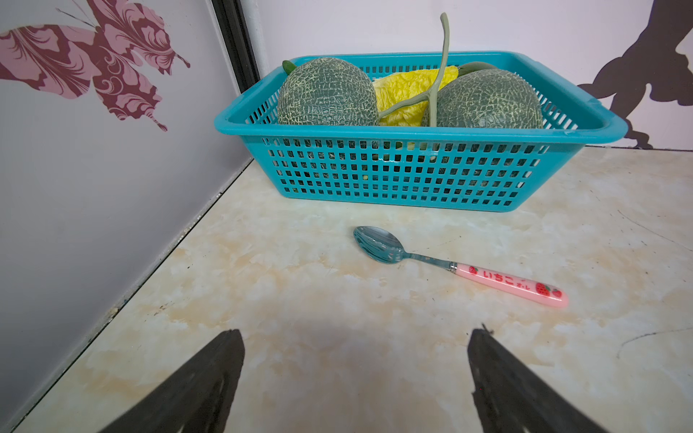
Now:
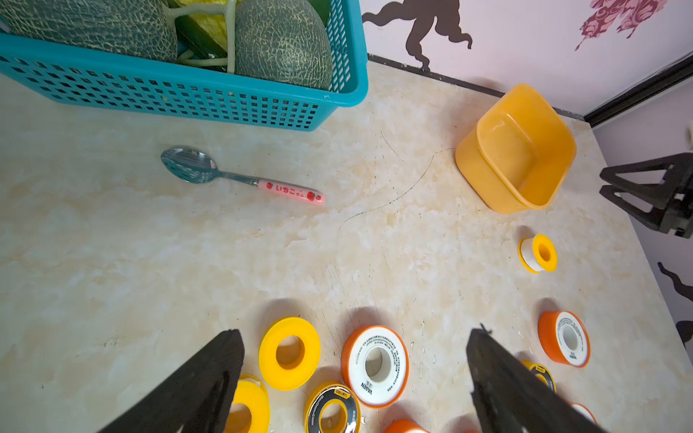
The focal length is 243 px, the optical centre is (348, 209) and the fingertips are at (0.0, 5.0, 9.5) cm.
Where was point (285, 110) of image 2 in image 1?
[489, 175]
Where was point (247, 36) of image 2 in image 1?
[450, 106]
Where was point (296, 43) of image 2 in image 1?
[509, 96]
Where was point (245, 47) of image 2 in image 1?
[449, 115]
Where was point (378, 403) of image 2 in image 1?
out of view
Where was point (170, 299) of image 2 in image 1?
[349, 422]
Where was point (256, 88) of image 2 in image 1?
[467, 134]
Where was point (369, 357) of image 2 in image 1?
out of view
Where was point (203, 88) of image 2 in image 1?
[409, 144]
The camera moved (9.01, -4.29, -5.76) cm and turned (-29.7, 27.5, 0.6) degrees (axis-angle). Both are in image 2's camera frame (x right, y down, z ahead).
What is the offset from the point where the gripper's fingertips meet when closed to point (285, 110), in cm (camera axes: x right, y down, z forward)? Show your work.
In image 1: (489, 175)
Lens distortion: small
With the camera's turn undone = (489, 175) rotated by (29.7, -27.5, -0.6) degrees = (371, 37)
Shift in x = 371 - 285 = 86 px
Pixels from centre = 371 - 348 = 23 px
Depth = (focal length * move right - pixels from centre * move ahead) / shift = (243 * 9.01 - 23 * (-5.76)) / 86 = (2189.43 - (-132.48)) / 86 = 2321.91 / 86 = 27.0 cm
Right of the camera ≈ -7.0 cm
Down from the camera ≈ -10.3 cm
Offset = (right, down, depth) - fingertips = (-7.0, -10.3, 27.0) - (0.0, 5.0, 9.5) = (-7.0, -15.3, 17.5) cm
Between the fingers? no
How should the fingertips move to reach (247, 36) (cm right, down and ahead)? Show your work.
In image 1: (450, 106)
Lens distortion: small
With the camera's turn undone = (450, 106) rotated by (29.7, -27.5, -0.6) degrees = (340, -85)
Shift in y = -85 - 36 = -121 px
Pixels from centre = -85 - 209 = -294 px
Depth = (focal length * move down - pixels from centre * move ahead) / shift = (243 * (-4.29) - (-294) * (-5.76)) / (-121) = (-1042.47 - 1693.44) / (-121) = -2735.91 / (-121) = 22.6 cm
Right of the camera ≈ -9.5 cm
Down from the camera ≈ -15.1 cm
Offset = (right, down, depth) - fingertips = (-9.5, -15.1, 22.6) - (0.0, 5.0, 9.5) = (-9.5, -20.1, 13.1) cm
Between the fingers? no
